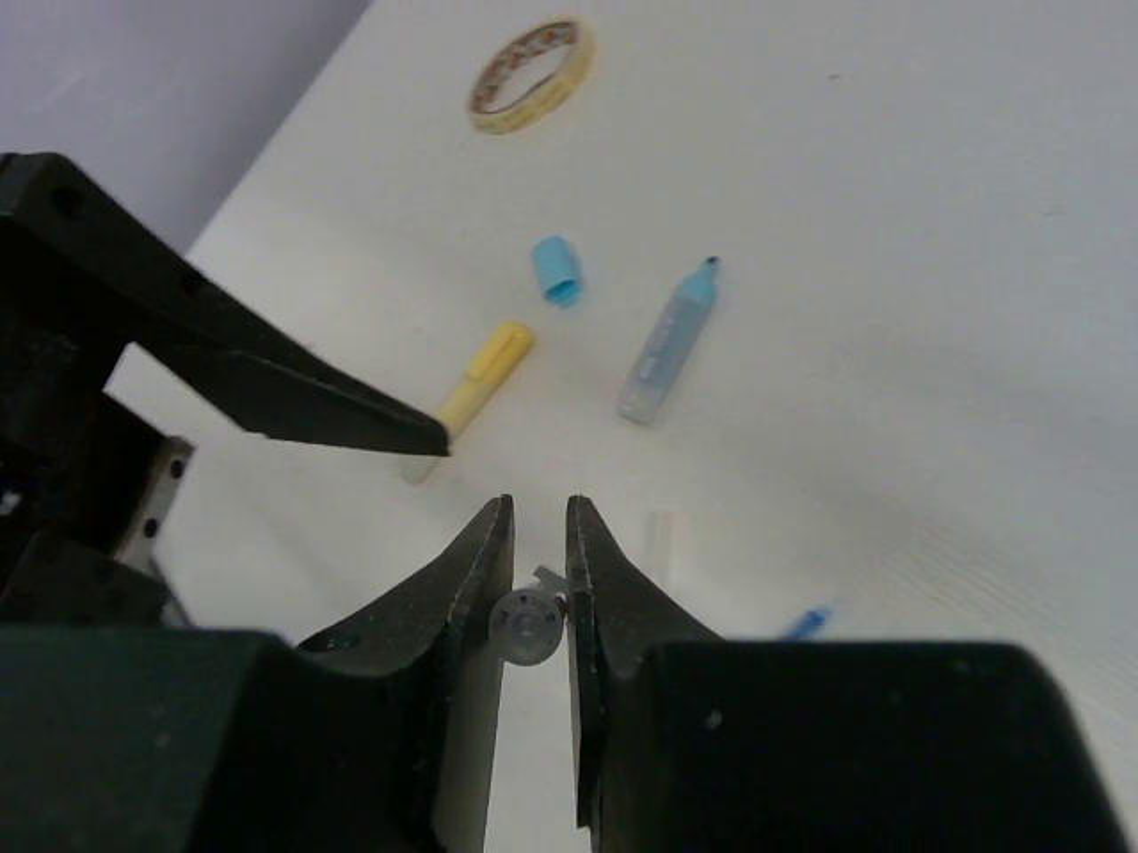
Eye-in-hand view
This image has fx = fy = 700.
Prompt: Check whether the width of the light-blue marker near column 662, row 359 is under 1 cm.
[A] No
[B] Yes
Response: A

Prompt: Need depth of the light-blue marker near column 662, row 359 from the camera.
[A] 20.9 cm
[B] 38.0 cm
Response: B

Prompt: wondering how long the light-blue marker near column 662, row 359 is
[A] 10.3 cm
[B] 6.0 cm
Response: A

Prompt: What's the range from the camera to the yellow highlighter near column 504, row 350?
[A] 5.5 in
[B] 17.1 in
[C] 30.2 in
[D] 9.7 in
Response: B

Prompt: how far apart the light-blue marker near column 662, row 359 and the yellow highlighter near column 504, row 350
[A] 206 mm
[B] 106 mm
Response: B

